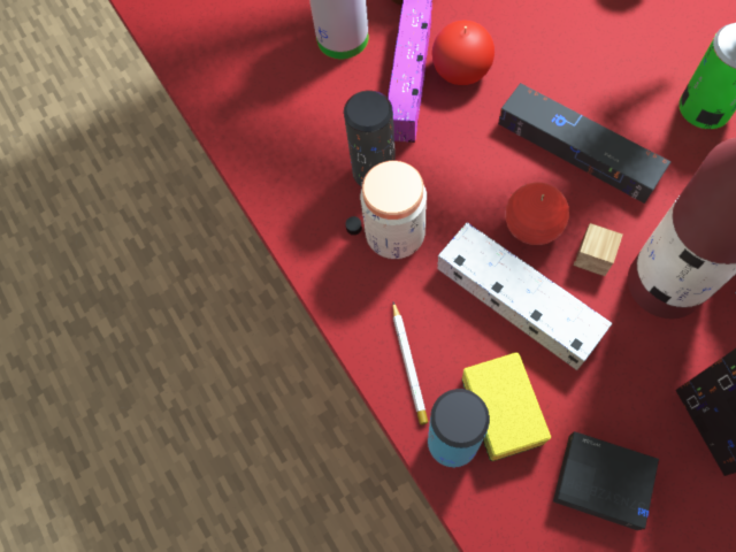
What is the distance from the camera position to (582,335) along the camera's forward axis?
2.469 ft

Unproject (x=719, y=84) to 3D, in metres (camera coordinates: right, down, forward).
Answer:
(0.402, -0.219, 0.807)

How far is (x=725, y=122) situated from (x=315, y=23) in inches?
20.78

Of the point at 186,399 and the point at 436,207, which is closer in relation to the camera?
the point at 436,207

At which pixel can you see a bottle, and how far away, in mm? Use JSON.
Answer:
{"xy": [725, 216], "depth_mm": 588}

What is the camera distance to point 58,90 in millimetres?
1773

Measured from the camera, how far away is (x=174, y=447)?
1.422 meters

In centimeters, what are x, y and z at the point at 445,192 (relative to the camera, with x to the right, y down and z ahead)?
(9.5, -10.2, 87.1)

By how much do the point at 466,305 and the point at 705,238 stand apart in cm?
27.3

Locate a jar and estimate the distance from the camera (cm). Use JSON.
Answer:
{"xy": [393, 209], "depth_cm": 73.8}

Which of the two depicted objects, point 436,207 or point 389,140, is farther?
point 436,207

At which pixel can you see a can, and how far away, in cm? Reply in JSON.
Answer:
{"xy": [457, 427], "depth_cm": 62.9}

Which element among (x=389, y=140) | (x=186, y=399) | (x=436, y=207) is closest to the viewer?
(x=389, y=140)

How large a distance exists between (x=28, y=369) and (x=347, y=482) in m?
0.703

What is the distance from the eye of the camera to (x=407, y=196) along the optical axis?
2.439 feet

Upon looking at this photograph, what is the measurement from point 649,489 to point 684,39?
59.4 cm

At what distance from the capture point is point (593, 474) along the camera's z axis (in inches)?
27.86

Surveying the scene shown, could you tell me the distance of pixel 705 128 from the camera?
2.878ft

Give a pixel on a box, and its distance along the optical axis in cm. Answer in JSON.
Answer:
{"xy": [606, 481], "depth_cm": 70.4}

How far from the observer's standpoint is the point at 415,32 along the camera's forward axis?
0.908 metres

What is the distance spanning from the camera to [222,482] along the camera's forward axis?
4.564ft
